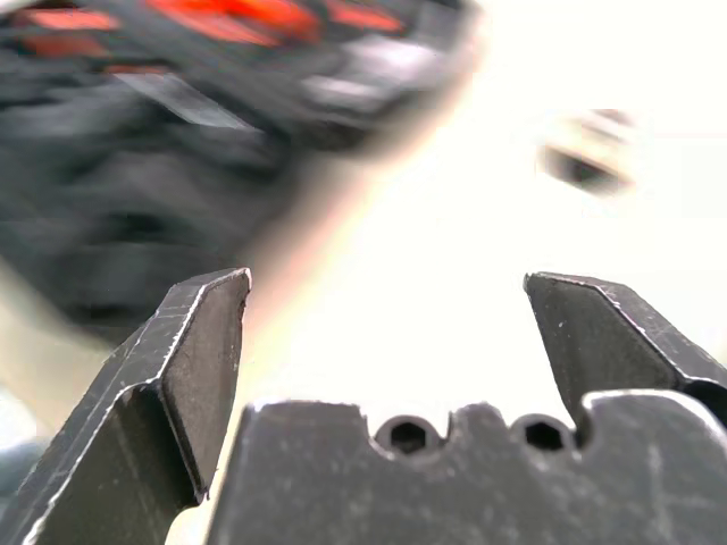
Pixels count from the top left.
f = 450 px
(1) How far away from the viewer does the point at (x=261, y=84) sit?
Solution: 24.1 centimeters
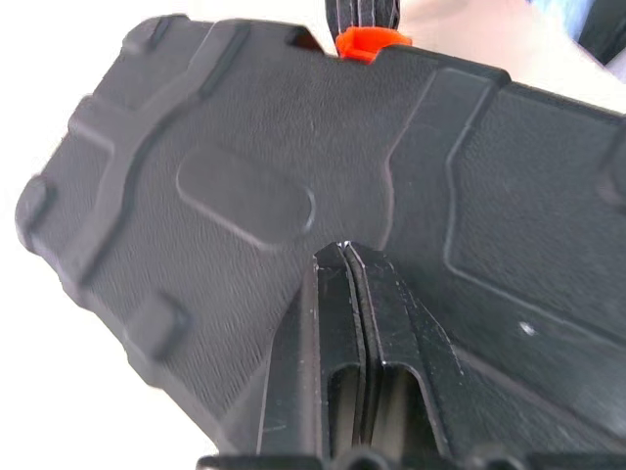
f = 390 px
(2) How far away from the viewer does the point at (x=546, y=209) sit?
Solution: 9.9 centimeters
